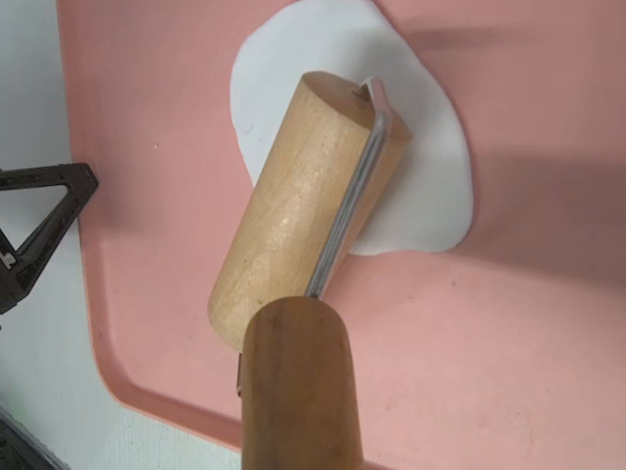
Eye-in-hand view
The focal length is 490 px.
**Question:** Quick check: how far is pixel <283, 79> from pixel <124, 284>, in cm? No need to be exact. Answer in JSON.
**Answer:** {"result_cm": 16}

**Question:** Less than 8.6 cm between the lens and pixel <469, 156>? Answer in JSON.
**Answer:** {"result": false}

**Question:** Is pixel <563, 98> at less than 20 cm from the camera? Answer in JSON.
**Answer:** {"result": true}

